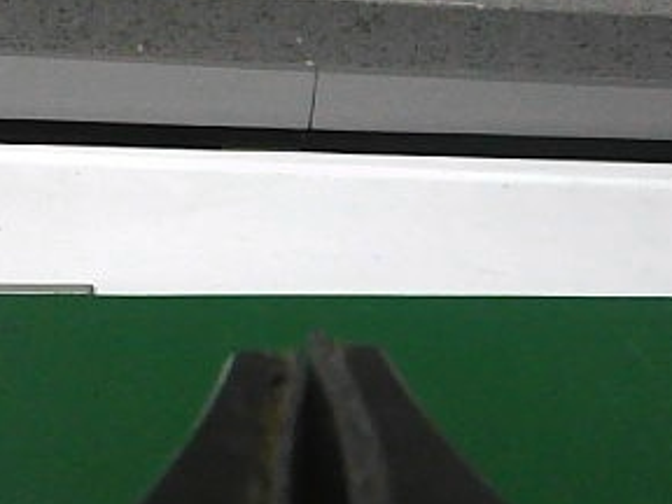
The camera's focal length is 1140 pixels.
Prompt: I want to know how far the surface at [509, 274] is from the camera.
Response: 55.2 cm.

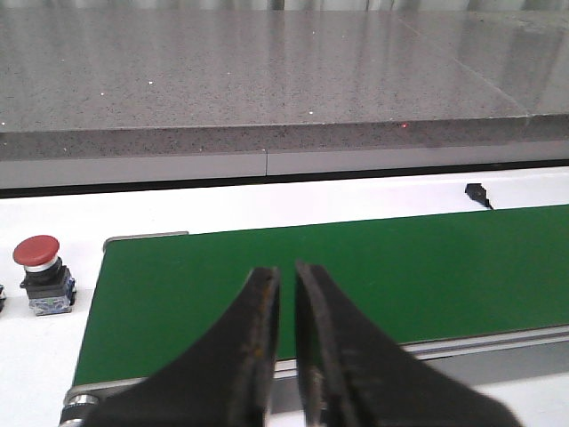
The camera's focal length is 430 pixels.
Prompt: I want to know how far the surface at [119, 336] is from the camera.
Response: 33.4 cm.

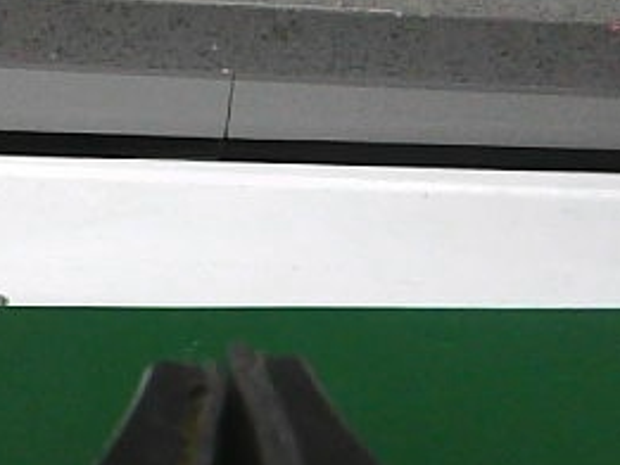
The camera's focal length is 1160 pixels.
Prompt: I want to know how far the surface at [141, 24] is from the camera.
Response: 54.7 cm.

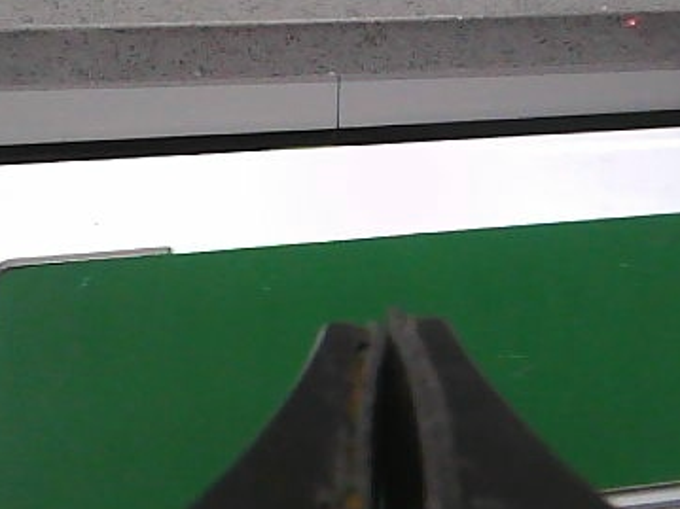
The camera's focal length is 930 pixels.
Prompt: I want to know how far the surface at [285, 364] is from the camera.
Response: 38.4 cm.

